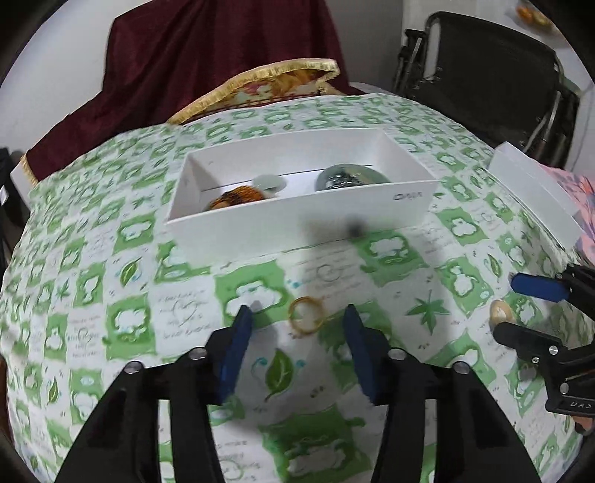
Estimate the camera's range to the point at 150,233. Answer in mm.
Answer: 168 mm
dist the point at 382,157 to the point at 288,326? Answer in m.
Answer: 0.180 m
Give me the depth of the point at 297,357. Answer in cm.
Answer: 11.1 cm
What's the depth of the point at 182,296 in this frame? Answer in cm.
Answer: 13.2 cm
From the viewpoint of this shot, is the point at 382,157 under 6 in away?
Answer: No
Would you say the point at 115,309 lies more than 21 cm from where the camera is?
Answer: No
